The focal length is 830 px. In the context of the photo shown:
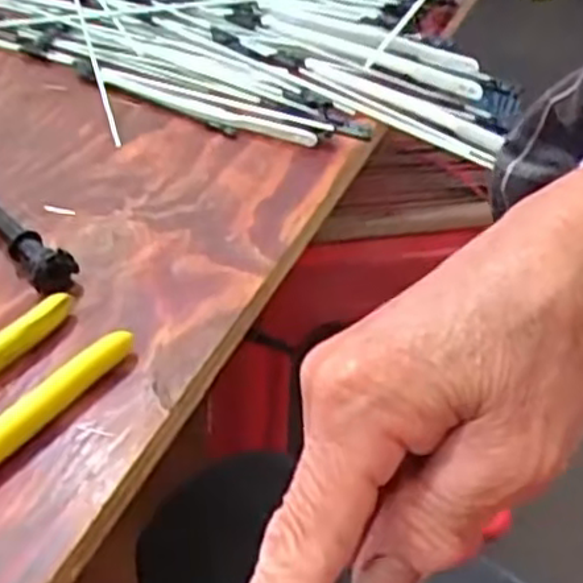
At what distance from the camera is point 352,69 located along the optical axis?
0.500m

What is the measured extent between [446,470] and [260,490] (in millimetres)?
304

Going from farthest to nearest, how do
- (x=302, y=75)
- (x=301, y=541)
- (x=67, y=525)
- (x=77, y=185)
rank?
(x=302, y=75) > (x=77, y=185) > (x=67, y=525) > (x=301, y=541)

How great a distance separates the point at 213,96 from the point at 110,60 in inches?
2.97

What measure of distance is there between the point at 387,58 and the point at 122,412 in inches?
10.75

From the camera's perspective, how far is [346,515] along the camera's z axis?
0.204m

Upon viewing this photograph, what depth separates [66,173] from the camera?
0.448 m

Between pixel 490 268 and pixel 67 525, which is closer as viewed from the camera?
pixel 490 268

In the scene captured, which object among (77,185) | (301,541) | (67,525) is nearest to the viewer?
(301,541)

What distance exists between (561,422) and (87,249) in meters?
0.266

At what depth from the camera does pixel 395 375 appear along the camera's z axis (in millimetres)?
204

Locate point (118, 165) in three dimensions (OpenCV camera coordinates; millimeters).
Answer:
(-91, -67, 452)

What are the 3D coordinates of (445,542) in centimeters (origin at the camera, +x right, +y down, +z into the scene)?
(4.0, 6.6, 21.6)

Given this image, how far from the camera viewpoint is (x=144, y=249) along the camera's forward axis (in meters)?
0.409

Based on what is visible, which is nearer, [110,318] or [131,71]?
[110,318]

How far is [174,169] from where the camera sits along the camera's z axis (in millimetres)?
451

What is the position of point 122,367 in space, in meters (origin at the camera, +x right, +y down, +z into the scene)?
(-0.071, 0.032, 0.359)

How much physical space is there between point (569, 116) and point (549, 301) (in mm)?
90

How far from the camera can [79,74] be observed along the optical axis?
1.675 feet

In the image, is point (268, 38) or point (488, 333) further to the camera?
point (268, 38)

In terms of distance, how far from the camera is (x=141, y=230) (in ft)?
1.372

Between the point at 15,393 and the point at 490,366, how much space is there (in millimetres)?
219

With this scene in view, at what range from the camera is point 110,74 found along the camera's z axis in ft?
1.656
